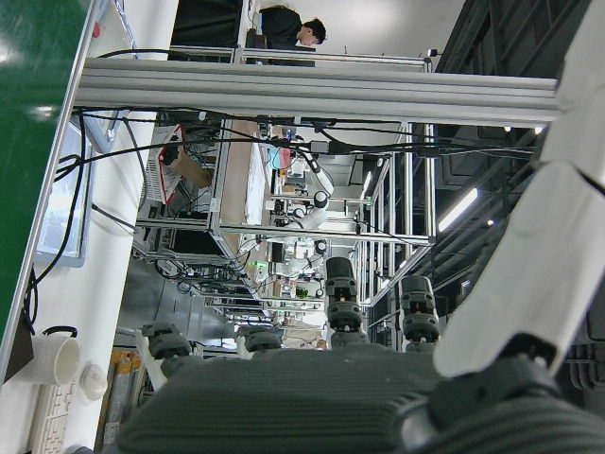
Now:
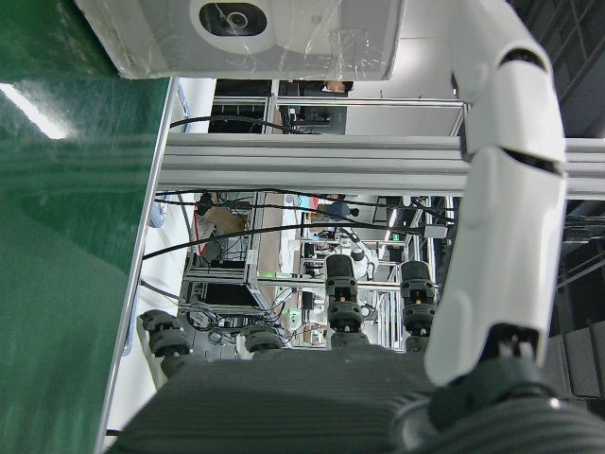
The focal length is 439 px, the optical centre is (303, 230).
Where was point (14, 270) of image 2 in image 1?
out of view
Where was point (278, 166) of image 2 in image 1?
[190, 87]
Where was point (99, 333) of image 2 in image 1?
[24, 179]
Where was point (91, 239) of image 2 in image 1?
[14, 109]
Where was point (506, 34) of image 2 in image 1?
out of view
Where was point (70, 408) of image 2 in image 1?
[0, 219]
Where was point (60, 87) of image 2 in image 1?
out of view
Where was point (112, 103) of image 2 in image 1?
[31, 14]
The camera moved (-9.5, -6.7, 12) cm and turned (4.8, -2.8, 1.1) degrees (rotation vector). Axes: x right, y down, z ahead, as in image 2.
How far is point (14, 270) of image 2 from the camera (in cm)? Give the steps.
Match in image 1: out of view, so can't triangulate
Depth ~ 18.1 cm
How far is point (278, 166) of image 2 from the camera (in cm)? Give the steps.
Match in image 1: (190, 87)
Lens distortion: small
With the camera's turn undone = (190, 87) rotated by (-4.8, 2.8, -1.1) degrees = (213, 130)
Disparity in x = 213 - 278 = -65 px
Pixels from centre = 213 - 303 = -90 px
Depth = (focal length * move right - pixels from centre * move ahead) / disparity = (439 * (-9.5) - (-90) * 12) / (-65) = (-4170.5 - (-1080)) / (-65) = -3090.5 / (-65) = 47.5 cm
